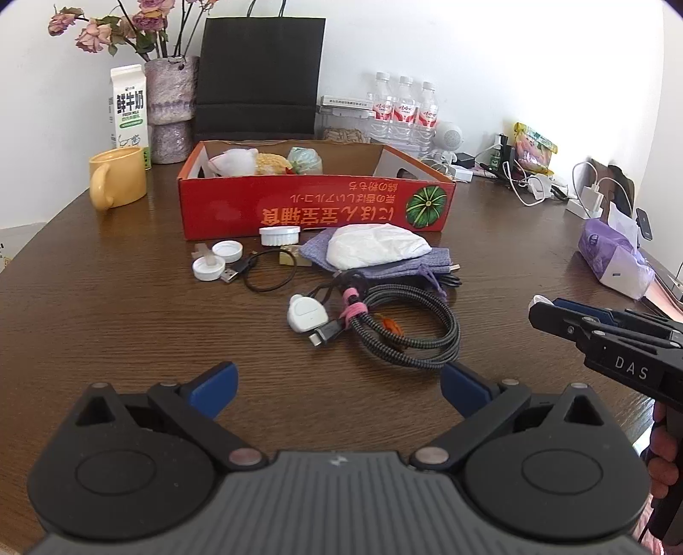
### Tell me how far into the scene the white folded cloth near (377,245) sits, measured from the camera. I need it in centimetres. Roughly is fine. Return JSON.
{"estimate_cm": 31}

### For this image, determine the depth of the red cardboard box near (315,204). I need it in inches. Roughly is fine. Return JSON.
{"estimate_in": 13}

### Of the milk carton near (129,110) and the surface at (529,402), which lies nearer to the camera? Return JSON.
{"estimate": "surface at (529,402)"}

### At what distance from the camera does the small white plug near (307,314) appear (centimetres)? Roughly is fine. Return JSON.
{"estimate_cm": 23}

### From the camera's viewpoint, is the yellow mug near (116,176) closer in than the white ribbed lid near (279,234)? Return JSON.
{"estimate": false}

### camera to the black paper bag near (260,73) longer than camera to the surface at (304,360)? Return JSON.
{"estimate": true}

